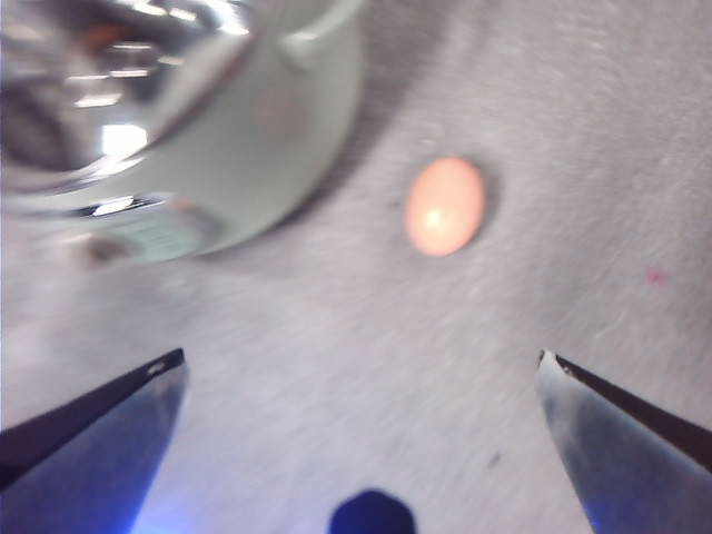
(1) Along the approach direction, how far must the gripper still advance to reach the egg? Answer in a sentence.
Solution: The approach depth from the fingertips to the egg is about 0.167 m.
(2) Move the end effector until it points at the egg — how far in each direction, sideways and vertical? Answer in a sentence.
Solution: Depth aside, aligning with the egg needs a move of 0.048 m to the right and 0.003 m up.
